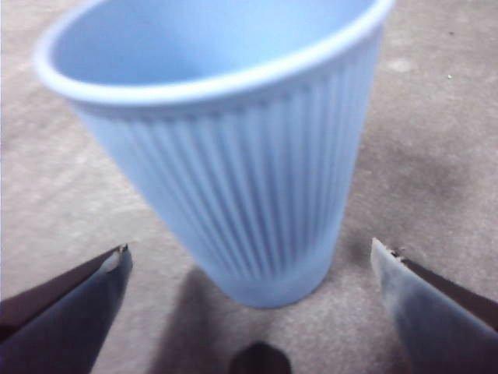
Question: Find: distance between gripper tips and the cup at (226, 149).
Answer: 7.4cm

